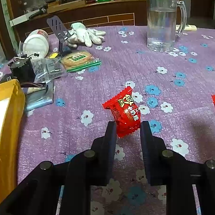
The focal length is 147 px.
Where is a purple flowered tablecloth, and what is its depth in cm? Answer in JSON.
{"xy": [194, 79], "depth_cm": 27.3}
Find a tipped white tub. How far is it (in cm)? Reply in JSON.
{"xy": [36, 45], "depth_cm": 35.1}
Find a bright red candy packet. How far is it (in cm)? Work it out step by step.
Pixel: (123, 111)
Edges: (116, 95), (134, 131)
Size in the image = sqrt((134 - 116)**2 + (131 - 95)**2) = 40 px
Real size ~ 3.6 cm
Depth = focal length * real size / size in the image = 147 * 3.6 / 40 = 13.2 cm
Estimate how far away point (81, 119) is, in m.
0.205
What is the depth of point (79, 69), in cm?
31.9
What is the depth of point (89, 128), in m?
0.191
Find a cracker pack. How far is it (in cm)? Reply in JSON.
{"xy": [78, 59], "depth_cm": 33.4}
